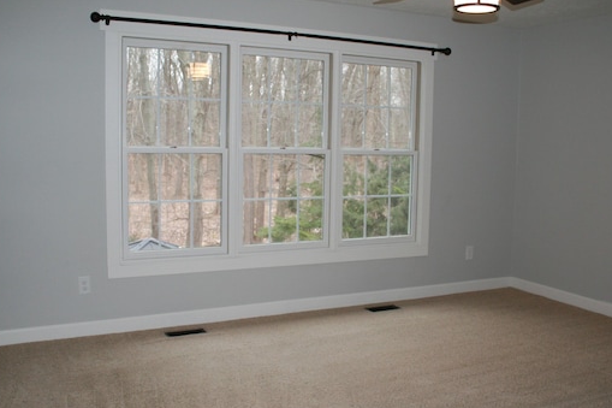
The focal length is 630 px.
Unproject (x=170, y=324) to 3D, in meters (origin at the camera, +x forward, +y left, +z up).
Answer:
(4.54, 0.98, -0.87)

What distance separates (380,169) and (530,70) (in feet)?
5.58

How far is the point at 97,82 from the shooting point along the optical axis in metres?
4.18

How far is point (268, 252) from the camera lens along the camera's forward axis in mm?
4856

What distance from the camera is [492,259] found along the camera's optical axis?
584 cm

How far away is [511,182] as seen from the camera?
231 inches

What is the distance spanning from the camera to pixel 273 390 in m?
3.44

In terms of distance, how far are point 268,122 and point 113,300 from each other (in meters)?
1.72

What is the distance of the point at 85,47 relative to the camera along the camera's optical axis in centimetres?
413

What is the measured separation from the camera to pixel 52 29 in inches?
159

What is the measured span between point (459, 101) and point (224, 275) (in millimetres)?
2558

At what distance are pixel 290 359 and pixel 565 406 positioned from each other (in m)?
1.60

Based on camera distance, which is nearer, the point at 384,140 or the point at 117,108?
the point at 117,108

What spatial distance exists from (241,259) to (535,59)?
10.4ft

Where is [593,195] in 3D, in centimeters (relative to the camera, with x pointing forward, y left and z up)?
(515, -236, 7)

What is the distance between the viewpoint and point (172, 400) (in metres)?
3.29

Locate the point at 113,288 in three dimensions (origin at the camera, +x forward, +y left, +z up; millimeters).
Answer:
(4368, 1336, -585)

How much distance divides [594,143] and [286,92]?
8.36 ft

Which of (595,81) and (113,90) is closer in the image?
(113,90)

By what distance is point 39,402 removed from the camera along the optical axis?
3.24 metres
